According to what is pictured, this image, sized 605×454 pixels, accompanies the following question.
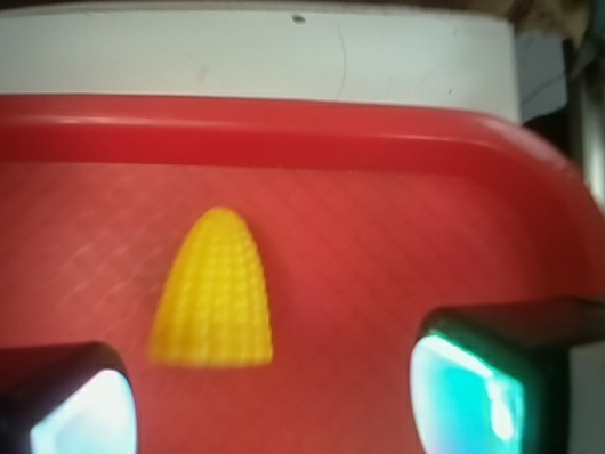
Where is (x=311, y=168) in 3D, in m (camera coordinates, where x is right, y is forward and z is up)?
(0.003, 0.129, 0.020)

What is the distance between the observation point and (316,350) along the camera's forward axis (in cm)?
12.3

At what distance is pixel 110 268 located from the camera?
120mm

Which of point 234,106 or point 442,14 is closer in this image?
point 234,106

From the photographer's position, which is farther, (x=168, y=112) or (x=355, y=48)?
(x=355, y=48)

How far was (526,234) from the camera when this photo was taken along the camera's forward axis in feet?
0.435

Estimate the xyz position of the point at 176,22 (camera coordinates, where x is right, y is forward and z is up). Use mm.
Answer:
(-46, 134, 76)

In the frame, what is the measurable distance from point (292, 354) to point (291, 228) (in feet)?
0.136

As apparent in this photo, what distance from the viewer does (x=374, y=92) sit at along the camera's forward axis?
13.7 centimetres

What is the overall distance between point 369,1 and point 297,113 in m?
0.063

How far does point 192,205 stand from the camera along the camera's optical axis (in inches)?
4.90

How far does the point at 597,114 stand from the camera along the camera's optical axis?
0.133 m

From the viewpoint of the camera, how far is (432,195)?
13.2cm

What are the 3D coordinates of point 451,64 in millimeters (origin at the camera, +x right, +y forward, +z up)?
(56, 141, 61)

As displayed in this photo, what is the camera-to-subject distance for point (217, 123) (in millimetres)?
111

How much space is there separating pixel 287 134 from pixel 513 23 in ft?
0.344

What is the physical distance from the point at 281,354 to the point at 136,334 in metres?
0.048

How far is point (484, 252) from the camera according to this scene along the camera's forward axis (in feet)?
0.432

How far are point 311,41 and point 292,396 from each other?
0.409ft

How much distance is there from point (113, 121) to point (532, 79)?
150mm
